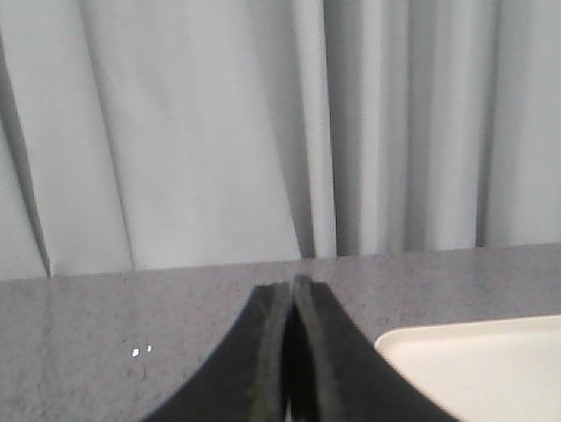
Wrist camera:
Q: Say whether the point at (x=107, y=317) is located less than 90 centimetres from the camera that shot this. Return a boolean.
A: True
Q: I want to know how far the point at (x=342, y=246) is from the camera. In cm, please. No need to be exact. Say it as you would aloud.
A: Seventy centimetres.
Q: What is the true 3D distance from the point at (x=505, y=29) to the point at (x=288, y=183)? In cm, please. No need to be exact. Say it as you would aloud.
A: Thirty-one centimetres.
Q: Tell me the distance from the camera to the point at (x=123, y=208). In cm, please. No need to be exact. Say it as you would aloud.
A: Sixty-four centimetres.
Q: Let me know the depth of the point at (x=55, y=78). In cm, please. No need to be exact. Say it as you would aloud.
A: Fifty-seven centimetres.
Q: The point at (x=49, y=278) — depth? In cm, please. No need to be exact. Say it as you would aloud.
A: Sixty-four centimetres.
